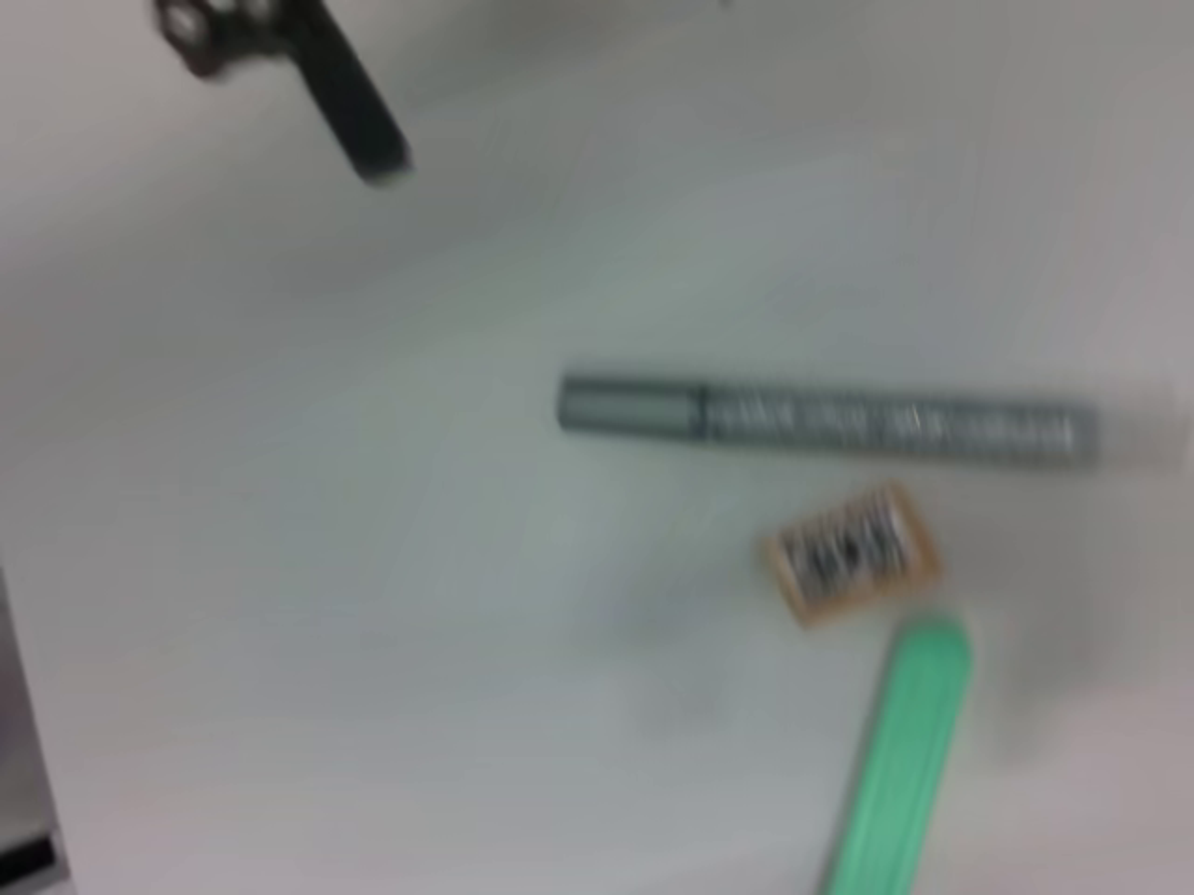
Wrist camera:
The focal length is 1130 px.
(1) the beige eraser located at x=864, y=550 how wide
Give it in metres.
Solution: 0.020 metres.
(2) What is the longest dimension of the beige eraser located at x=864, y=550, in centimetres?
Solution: 3.2 centimetres.
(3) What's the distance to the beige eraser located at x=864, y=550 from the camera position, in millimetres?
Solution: 234 millimetres.
